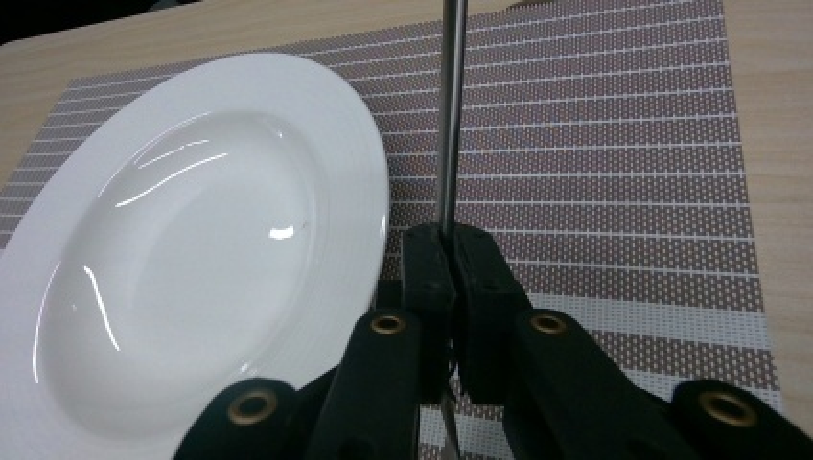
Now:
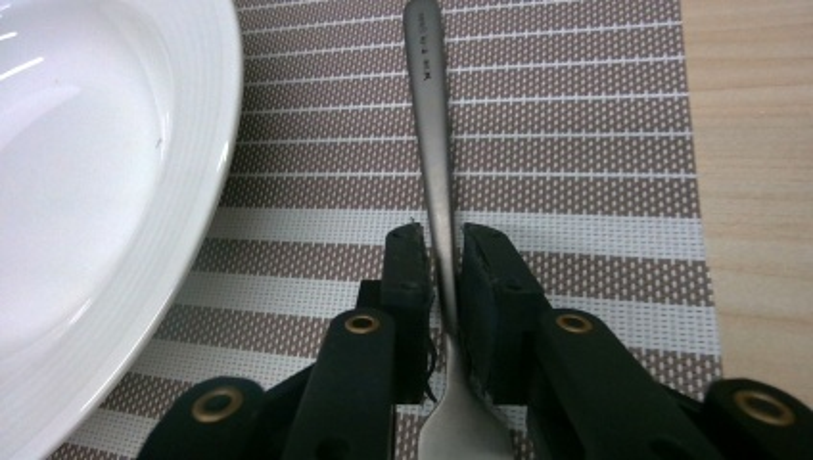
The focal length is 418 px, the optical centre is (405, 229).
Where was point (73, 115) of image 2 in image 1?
[236, 200]
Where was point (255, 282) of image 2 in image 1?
hidden
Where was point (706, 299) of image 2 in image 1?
[772, 384]
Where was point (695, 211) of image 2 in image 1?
[758, 307]
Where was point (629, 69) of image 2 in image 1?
[696, 183]
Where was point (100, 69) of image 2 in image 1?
[258, 165]
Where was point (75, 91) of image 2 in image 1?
[238, 180]
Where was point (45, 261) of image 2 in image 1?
[217, 316]
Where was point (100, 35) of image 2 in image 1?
[263, 141]
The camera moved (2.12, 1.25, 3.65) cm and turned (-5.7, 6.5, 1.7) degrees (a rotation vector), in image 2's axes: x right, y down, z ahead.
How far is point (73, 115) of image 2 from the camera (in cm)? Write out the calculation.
In image 1: (236, 200)
Lens distortion: small
With the camera's turn undone = (236, 200) rotated by (5.7, -6.5, -1.7) degrees = (174, 161)
Parallax in x = 174 - 73 = 101 px
Pixels from centre = 174 - 405 = -231 px
Depth = (focal length · move right - pixels from centre · move ahead) / parallax = (418 · 2.12 - (-231) · 3.65) / 101 = (886.16 - (-843.15)) / 101 = 1729.31 / 101 = 17.1 cm
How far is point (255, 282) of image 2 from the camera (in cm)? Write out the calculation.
In image 1: hidden, so can't triangulate
Depth ≈ 13.1 cm
